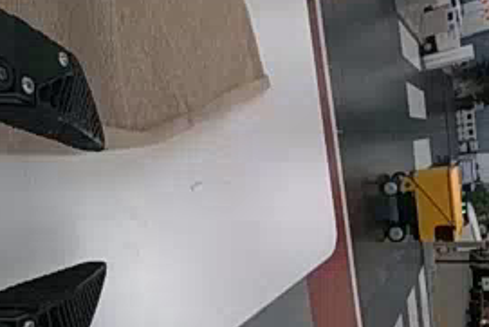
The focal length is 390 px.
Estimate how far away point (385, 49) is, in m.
5.075
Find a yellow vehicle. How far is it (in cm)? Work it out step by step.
Position in the image: (428, 188)
Endpoints: (420, 170), (424, 240)
Apparent span = sqrt((424 - 420)^2 + (240 - 170)^2) = 70 px
True span ≈ 72.9 cm
Depth = focal length * true span / apparent span = 390 * 72.9 / 70 = 406.2 cm
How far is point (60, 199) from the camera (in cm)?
23.3
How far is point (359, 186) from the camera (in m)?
3.750
